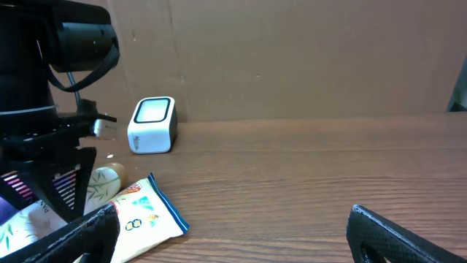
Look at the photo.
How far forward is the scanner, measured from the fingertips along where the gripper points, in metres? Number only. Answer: 0.380
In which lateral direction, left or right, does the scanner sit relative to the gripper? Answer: left
